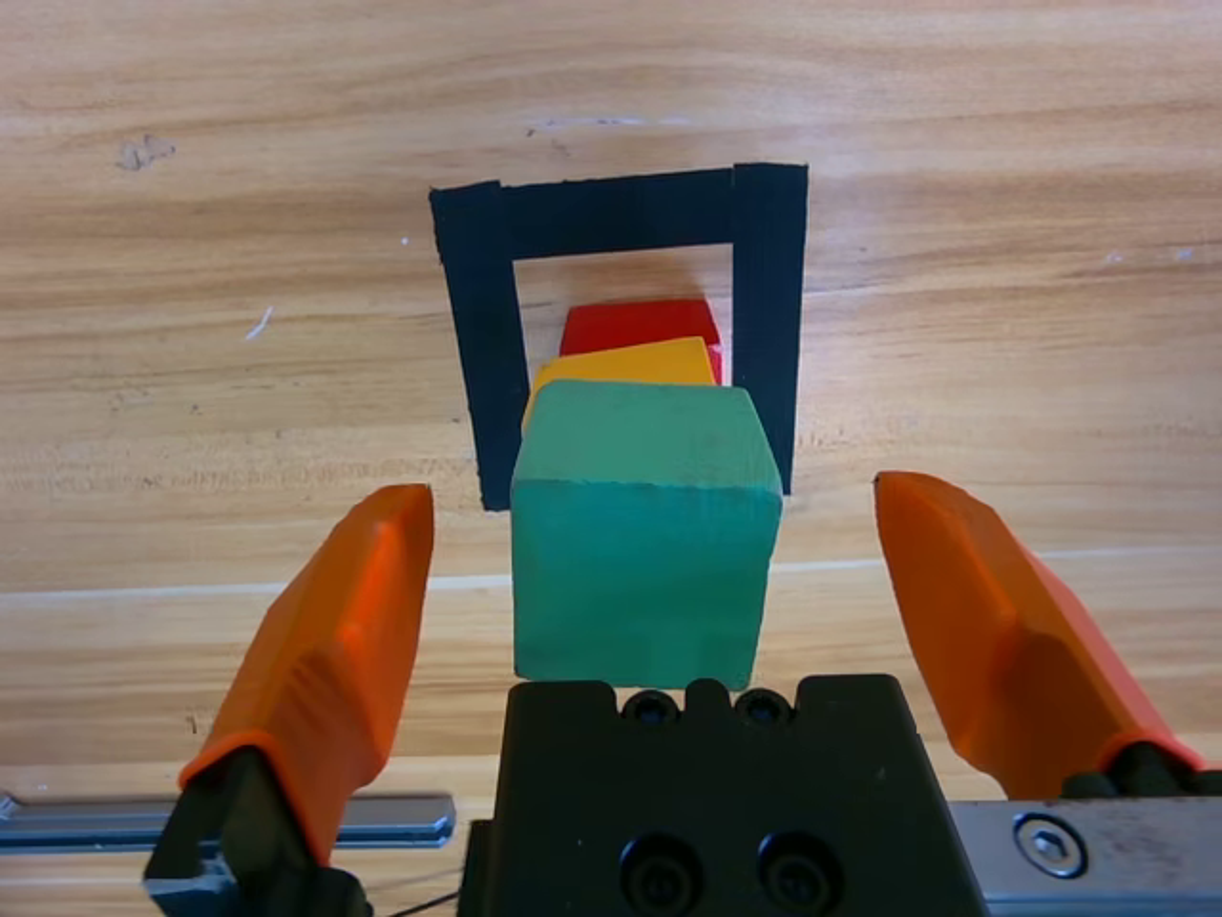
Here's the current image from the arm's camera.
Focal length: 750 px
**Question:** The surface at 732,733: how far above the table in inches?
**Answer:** 6.3

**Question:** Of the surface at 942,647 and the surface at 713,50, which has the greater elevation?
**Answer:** surface at 942,647

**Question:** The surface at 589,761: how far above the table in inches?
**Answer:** 6.5

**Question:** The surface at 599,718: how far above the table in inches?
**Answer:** 6.2

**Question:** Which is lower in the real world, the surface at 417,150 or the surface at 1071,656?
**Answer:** surface at 417,150

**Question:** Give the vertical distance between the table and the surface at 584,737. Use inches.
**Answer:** 6.4

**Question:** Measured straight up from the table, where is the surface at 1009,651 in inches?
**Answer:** 5.5

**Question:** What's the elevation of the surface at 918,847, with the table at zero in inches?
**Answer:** 6.8

